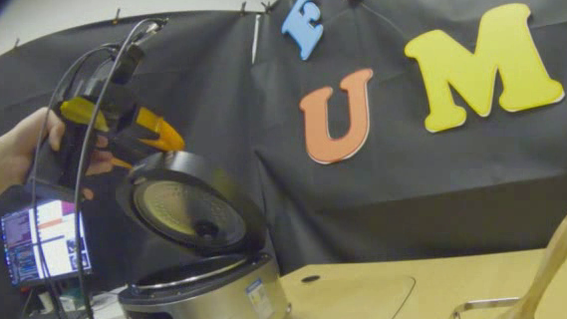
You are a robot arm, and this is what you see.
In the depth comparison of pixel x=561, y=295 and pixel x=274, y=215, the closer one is pixel x=561, y=295.
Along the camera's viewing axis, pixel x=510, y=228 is 23.1 inches out.
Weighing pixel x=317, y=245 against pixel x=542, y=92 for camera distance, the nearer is pixel x=542, y=92.
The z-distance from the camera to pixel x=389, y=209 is 33.3 inches.
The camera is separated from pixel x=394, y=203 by 32.8 inches.
